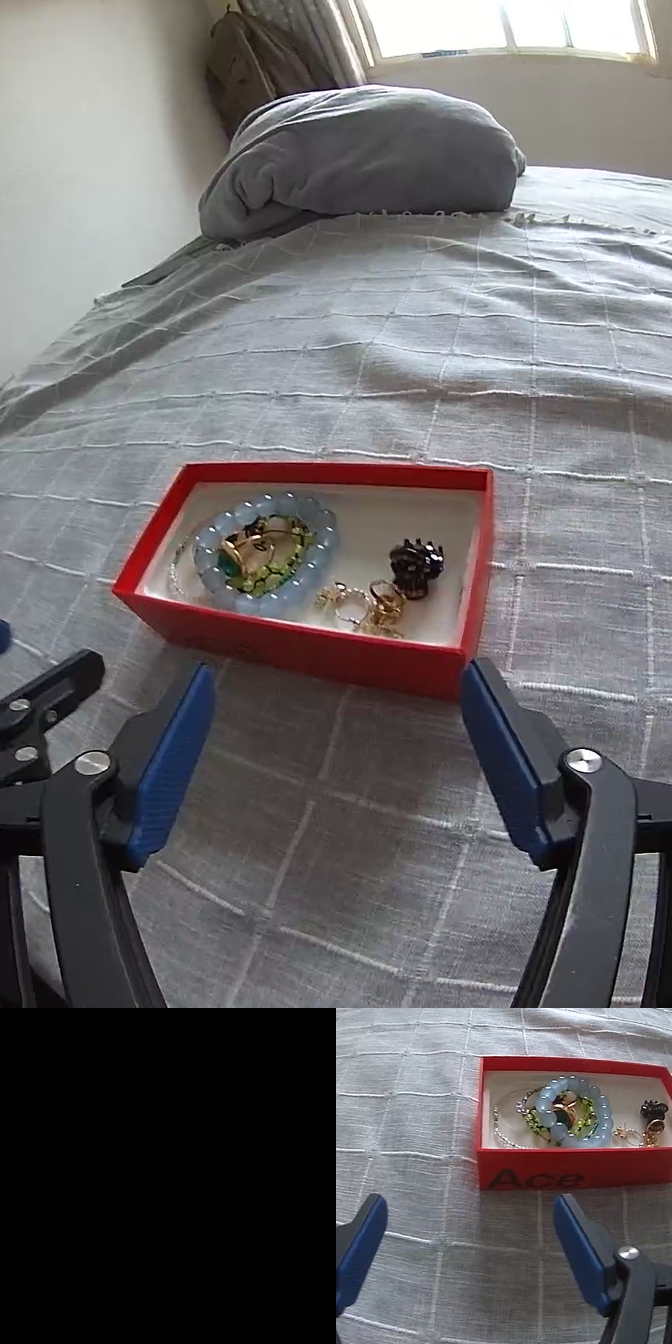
1. Between the red box at column 584, row 1167 and the grey checked bedspread at column 346, row 1097, how far is it?
243 mm
2. how far is it the surface at column 421, row 1205 to the surface at column 640, row 1094
207 mm
3. distance from camera to the grey checked bedspread at column 346, row 1097?
251 mm
4. the depth at the surface at column 496, row 1311?
174 mm
